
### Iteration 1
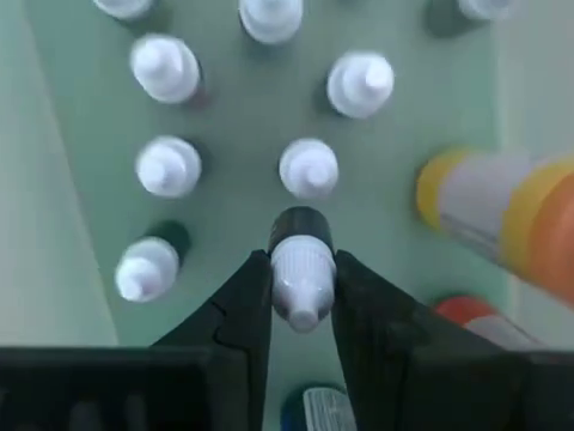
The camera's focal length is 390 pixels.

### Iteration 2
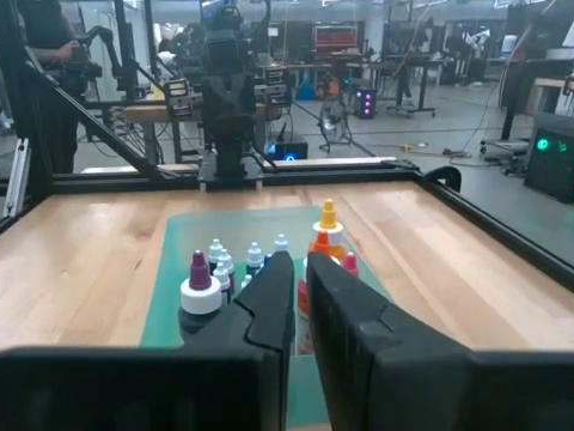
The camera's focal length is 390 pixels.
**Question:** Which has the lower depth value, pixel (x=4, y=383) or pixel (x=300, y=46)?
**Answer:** pixel (x=4, y=383)

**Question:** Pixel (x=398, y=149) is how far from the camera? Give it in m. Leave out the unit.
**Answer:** 3.773

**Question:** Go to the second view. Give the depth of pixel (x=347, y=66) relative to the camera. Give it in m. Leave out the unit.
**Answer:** 4.176

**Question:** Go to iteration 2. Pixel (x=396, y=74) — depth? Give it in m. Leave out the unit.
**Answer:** 4.370

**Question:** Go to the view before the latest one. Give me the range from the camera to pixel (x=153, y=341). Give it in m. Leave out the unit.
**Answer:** 0.167

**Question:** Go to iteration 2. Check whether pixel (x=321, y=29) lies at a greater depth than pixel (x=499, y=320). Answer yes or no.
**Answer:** Yes

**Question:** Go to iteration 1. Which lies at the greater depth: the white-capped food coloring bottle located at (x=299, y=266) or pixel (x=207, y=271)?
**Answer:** pixel (x=207, y=271)

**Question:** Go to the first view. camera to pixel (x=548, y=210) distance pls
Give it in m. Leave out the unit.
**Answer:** 0.102

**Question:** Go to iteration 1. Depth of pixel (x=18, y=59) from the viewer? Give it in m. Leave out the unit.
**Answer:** 0.141

